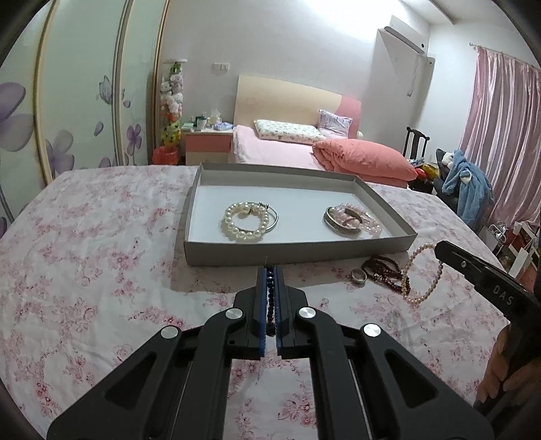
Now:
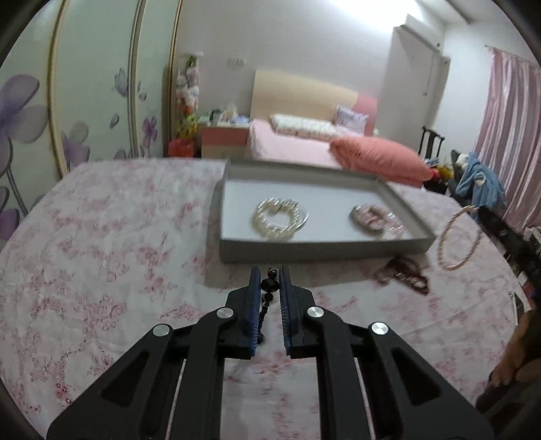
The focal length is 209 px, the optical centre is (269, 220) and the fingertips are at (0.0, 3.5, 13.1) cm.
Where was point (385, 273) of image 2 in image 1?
[360, 273]
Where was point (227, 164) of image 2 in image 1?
[200, 169]
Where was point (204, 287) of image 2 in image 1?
[170, 289]
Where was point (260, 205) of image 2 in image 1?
[229, 209]
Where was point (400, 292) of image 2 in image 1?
[378, 292]
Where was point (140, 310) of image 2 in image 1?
[110, 313]
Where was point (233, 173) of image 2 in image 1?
[206, 178]
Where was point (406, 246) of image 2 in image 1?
[384, 245]
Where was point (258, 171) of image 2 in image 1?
[232, 175]
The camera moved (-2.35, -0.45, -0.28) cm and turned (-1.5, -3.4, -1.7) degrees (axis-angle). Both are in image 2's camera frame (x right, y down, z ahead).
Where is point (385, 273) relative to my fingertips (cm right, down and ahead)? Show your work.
In image 1: (360, 273)
Lens distortion: too large to triangulate
Estimated depth ≈ 23.1 cm
Right of the camera ≈ 14.8 cm
Down from the camera ≈ 6.8 cm
From the fingertips = (right, down, depth) - fingertips = (14.8, 6.8, 23.1) - (0.0, 3.5, 13.1) = (14.8, 3.3, 10.0) cm
If I closed now, would that point be between the fingertips? no
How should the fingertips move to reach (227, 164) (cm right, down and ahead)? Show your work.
In image 1: (200, 169)
Lens distortion: too large to triangulate
Estimated depth ≈ 33.7 cm
Right of the camera ≈ -7.0 cm
Down from the camera ≈ -9.3 cm
From the fingertips = (right, down, depth) - fingertips = (-7.0, -9.3, 33.7) - (0.0, 3.5, 13.1) = (-7.0, -12.8, 20.6) cm
If I closed now, would that point be between the fingertips? no
